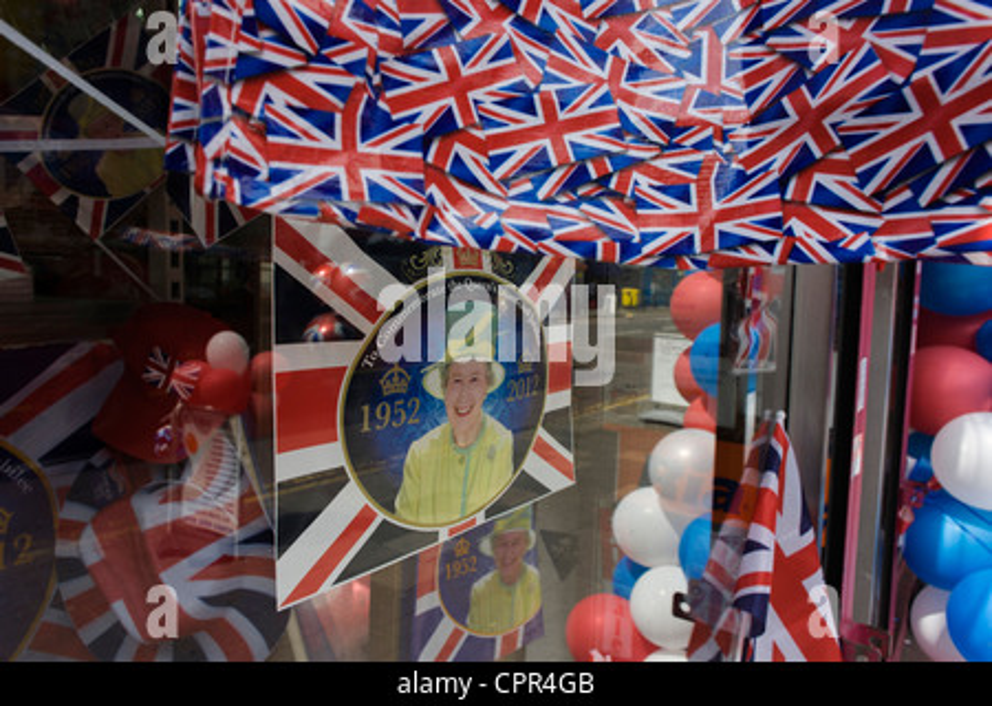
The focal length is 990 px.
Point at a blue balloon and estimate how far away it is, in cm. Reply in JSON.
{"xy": [706, 358], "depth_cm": 239.0}
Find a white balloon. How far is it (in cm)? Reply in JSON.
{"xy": [684, 473], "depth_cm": 235.5}
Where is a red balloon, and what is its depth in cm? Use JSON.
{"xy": [605, 632], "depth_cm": 230.4}
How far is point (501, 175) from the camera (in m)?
1.684
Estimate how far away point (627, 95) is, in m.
1.747
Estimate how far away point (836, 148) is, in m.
1.779
